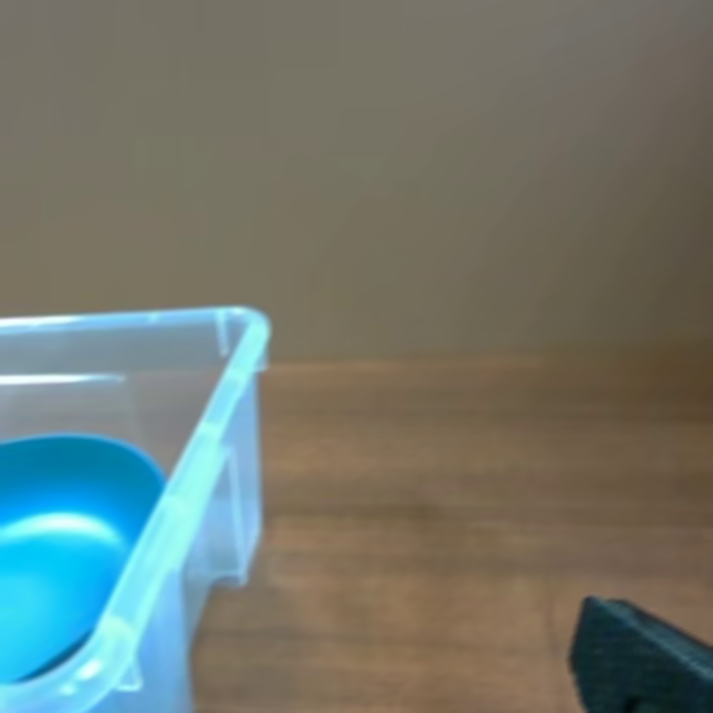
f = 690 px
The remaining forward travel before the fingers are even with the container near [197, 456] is 0.138 metres.
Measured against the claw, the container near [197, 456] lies left.
